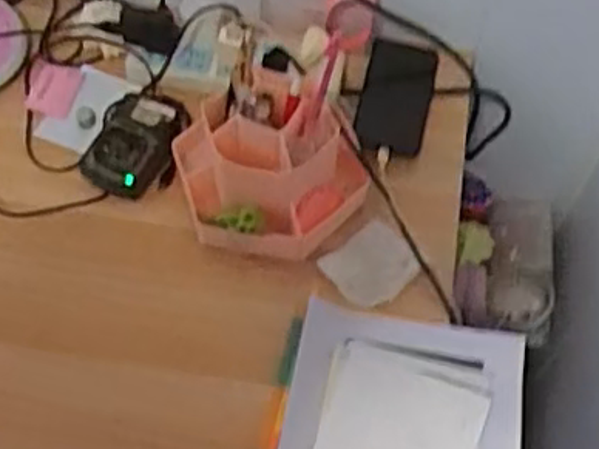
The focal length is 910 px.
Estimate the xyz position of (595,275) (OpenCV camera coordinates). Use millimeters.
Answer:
(437, 75, 1331)

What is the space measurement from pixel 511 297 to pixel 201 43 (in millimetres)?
527

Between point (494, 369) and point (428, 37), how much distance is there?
0.383m

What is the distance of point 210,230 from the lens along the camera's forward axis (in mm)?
892

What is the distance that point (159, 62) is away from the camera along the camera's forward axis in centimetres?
97.2

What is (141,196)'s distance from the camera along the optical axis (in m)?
0.928

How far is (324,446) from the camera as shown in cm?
76.6

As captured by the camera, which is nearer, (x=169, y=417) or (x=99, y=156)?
(x=169, y=417)

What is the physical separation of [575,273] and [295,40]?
60.6 cm

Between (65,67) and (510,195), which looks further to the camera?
(510,195)

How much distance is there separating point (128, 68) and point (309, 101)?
26.6cm

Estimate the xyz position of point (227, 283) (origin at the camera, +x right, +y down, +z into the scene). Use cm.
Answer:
(-7.0, 5.7, 88.7)

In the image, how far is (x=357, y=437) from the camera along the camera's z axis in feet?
2.525

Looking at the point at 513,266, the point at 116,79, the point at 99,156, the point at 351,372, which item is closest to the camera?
the point at 351,372

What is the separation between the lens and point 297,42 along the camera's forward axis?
100.8 centimetres

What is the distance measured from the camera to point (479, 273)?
1.186m

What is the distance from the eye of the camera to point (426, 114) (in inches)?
40.91

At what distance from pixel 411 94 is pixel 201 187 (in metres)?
0.281

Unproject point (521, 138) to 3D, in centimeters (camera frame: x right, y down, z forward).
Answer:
(27.6, -10.8, 113.0)

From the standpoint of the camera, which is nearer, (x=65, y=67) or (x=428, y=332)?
(x=428, y=332)

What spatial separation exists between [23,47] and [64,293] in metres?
0.303

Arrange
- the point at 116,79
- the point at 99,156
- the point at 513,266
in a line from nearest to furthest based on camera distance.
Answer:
1. the point at 99,156
2. the point at 116,79
3. the point at 513,266

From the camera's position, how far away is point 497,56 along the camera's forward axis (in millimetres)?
1007
